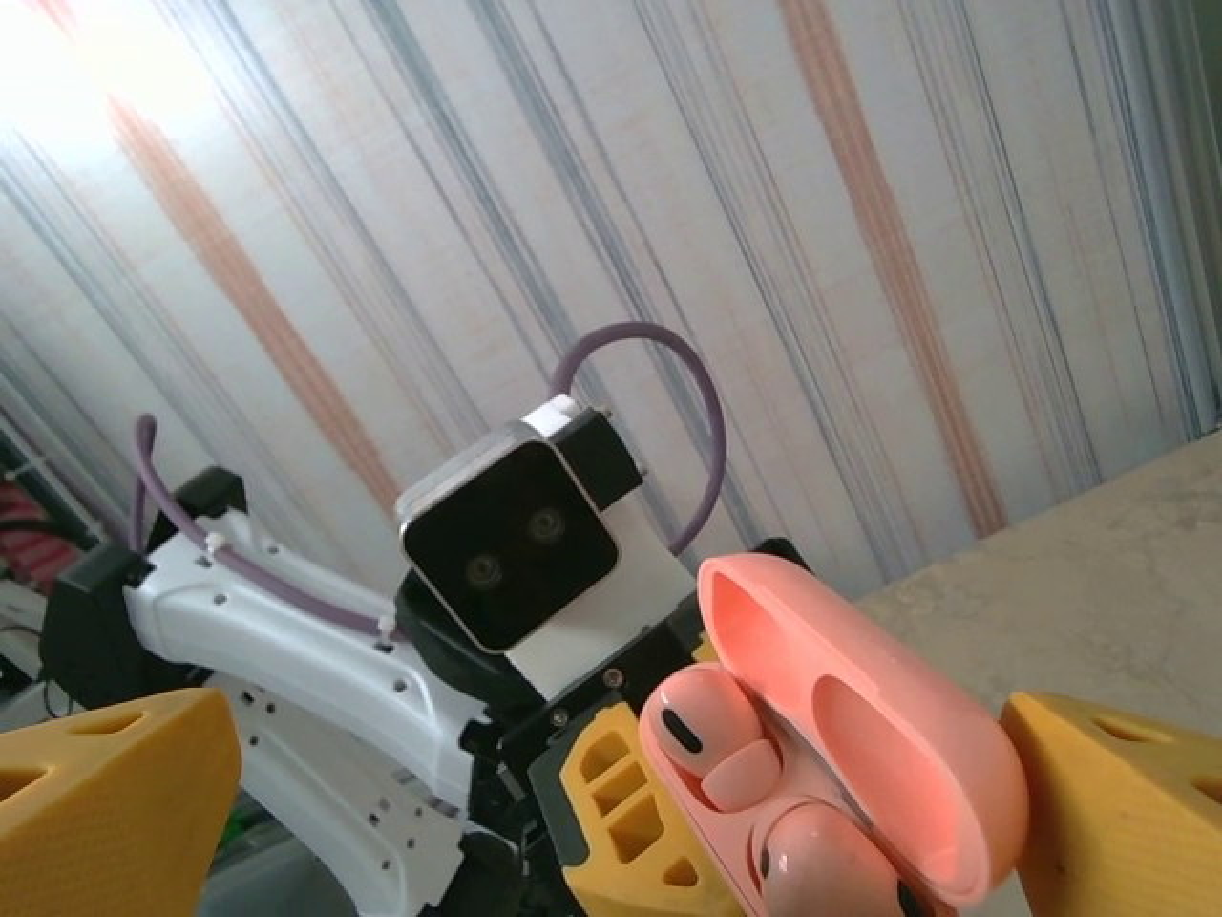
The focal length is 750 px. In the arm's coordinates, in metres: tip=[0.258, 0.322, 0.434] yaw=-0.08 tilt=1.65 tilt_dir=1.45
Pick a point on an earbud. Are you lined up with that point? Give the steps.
Earbud: at (707, 726)
Spot straight below the gripper: (702, 867)
Offset right in the picture ≈ 0.007 m
Offset up in the picture ≈ 0.012 m
Picture right, in the arm's axes = (cos(yaw), sin(yaw)) = (cos(-0.08), sin(-0.08)) = (0.997, -0.080)
Picture up, in the arm's axes = (-sin(yaw), cos(yaw)) = (0.080, 0.997)
Move = offset right × picture right + offset up × picture up = 0.007 × (0.997, -0.080) + 0.012 × (0.080, 0.997) = (0.008, 0.011) m
Goal = tip + move = (0.258, 0.322) + (0.008, 0.011) = (0.266, 0.333) m
Length of the move = √(0.008² + 0.011²) = 0.014 m
Lined up (within 0.02 m)? 0.014 < 0.02, so yes
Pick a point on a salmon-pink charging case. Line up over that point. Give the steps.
Salmon-pink charging case: at (881, 736)
Spot straight below the gripper: (702, 867)
Offset right in the picture ≈ 0.029 m
Offset up in the picture ≈ -0.004 m
Picture right, in the arm's axes = (cos(yaw), sin(yaw)) = (cos(-0.08), sin(-0.08)) = (0.997, -0.080)
Picture up, in the arm's axes = (-sin(yaw), cos(yaw)) = (0.080, 0.997)
Move = offset right × picture right + offset up × picture up = 0.029 × (0.997, -0.080) + (-0.004) × (0.080, 0.997) = (0.029, -0.006) m
Goal = tip + move = (0.258, 0.322) + (0.029, -0.006) = (0.287, 0.316) m
Length of the move = √(0.029² + (-0.006)²) = 0.030 m
Lined up before the move (within 0.02 m)? 0.030 ≥ 0.02, so no
